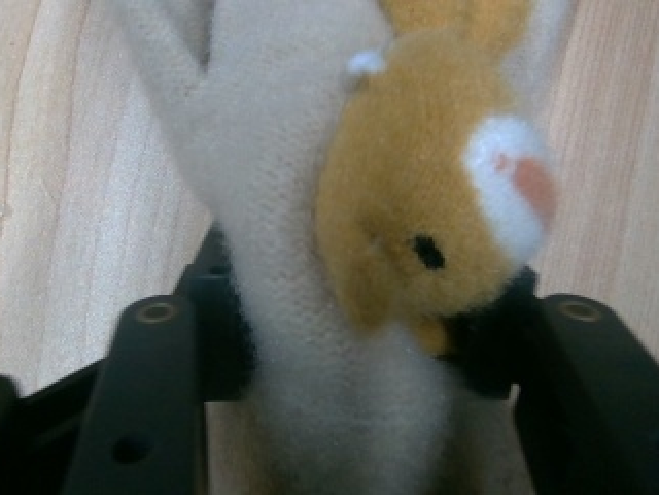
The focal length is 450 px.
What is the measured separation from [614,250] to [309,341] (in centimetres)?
8.3

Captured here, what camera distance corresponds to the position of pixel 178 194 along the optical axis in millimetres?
111

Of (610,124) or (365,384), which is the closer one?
(365,384)

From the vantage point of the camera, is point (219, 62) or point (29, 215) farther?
point (29, 215)

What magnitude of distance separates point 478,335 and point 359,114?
0.136 ft

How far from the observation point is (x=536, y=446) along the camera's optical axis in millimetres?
71

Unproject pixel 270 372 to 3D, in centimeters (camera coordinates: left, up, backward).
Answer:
(1.1, -2.3, -8.2)

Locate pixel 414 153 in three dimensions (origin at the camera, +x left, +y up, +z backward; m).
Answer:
(-0.012, 0.013, -0.064)

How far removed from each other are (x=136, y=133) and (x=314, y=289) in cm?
6.9

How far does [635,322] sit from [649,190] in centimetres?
3.3

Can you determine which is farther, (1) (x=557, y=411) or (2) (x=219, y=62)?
(2) (x=219, y=62)

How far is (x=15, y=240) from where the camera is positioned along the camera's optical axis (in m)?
0.109

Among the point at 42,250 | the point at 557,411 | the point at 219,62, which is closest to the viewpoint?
the point at 557,411

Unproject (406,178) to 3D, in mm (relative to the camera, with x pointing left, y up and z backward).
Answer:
(-11, 10, -65)

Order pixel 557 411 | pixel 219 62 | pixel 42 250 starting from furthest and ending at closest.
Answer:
pixel 42 250 → pixel 219 62 → pixel 557 411

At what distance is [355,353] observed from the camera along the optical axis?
0.255ft

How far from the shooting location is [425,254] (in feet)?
0.222

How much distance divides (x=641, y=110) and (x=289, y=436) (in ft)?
0.380

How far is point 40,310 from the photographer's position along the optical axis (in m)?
0.107

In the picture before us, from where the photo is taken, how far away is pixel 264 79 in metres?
0.079

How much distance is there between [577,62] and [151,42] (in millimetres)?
104

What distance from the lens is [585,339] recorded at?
6.9cm

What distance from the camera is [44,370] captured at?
0.349 feet
